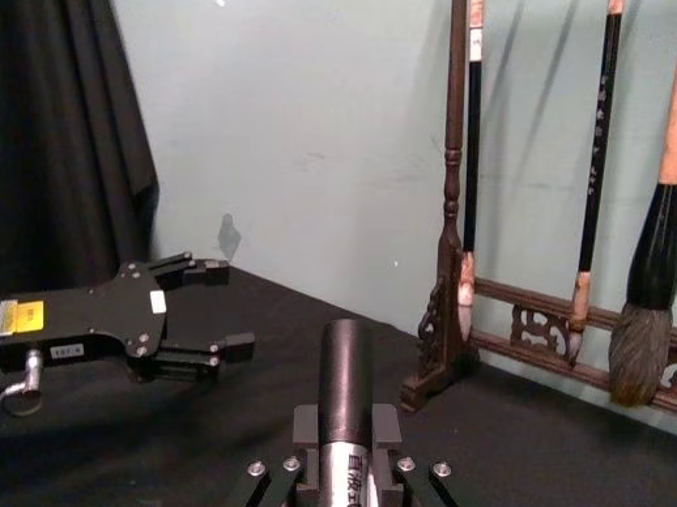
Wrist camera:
the point at <47, 140> distance from viewpoint:
84.4 cm
the point at <452, 485> camera distance:
13.8 cm
the point at <673, 455> camera range:
36.3 cm
the point at <620, 137> to the point at <47, 259> dist:
89.0 cm
lens-to-point at <47, 259> distance:
89.0 cm
